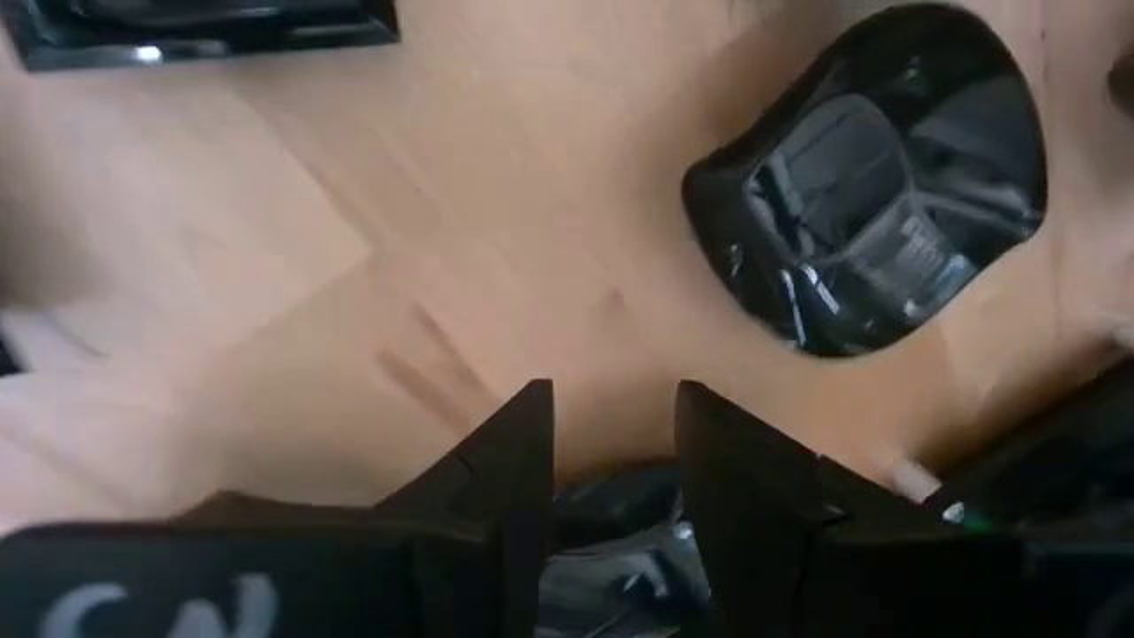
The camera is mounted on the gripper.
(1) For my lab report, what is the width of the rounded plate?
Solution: Best guess: 3.3in.
